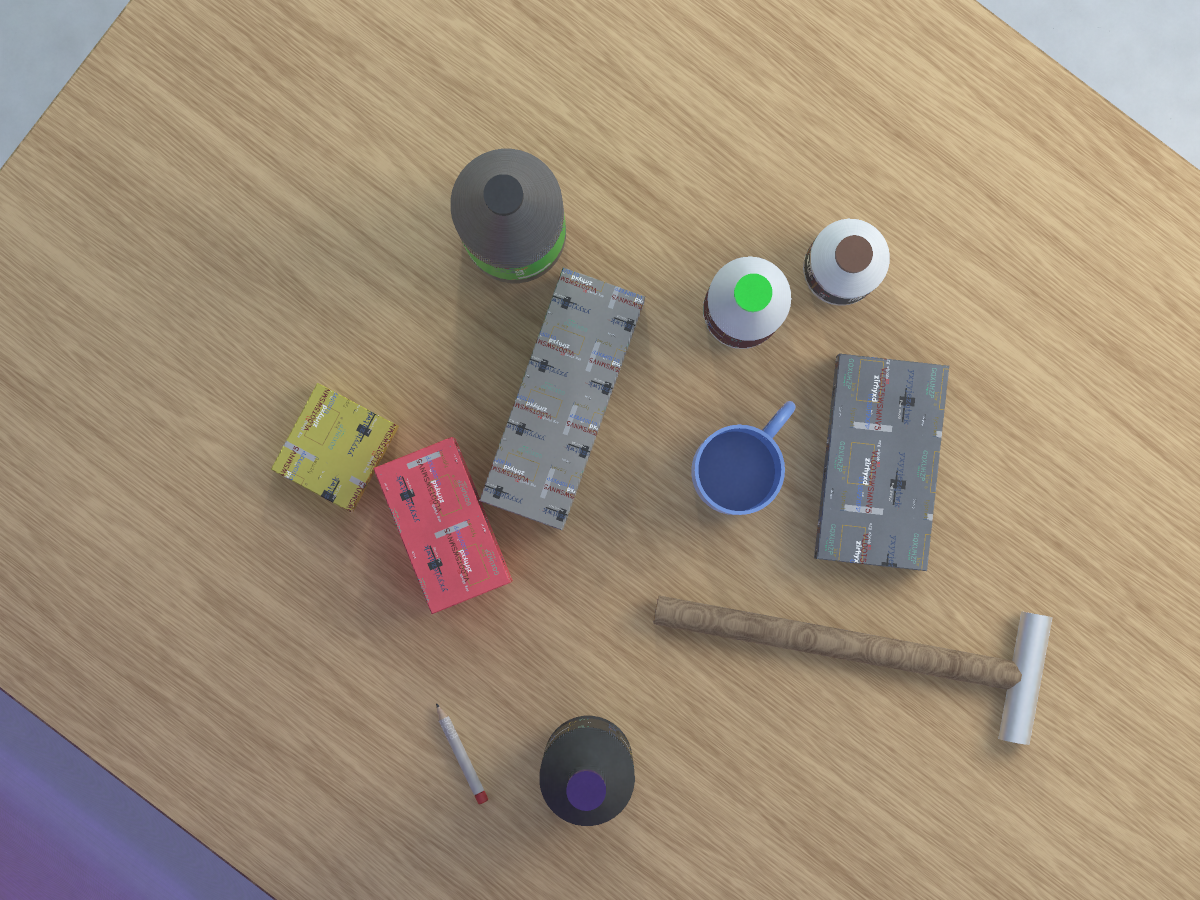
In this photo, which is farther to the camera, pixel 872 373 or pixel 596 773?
pixel 872 373

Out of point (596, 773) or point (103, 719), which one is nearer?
point (596, 773)

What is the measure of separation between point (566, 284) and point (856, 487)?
0.299 meters

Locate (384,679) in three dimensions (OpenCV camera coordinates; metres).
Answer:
(-0.184, 0.196, 2.640)

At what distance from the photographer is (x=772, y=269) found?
249.6 cm

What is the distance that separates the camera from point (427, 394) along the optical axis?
8.681 ft

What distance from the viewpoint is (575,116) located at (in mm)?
2651

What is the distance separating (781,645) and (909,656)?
108 millimetres

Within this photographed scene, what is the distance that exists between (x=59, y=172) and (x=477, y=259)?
15.74 inches

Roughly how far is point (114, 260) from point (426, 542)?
0.370 metres

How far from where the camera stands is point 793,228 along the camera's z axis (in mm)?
2649

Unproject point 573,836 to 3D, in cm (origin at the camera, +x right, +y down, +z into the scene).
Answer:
(-2.3, 33.0, 263.7)

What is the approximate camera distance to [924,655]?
8.581 feet

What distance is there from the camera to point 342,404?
2.618 metres

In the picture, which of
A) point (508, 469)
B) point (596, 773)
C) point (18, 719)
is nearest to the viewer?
point (596, 773)

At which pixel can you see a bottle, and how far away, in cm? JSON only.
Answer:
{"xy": [587, 771], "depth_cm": 233.8}

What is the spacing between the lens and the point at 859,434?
2606 mm

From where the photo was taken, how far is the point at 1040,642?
102.97 inches
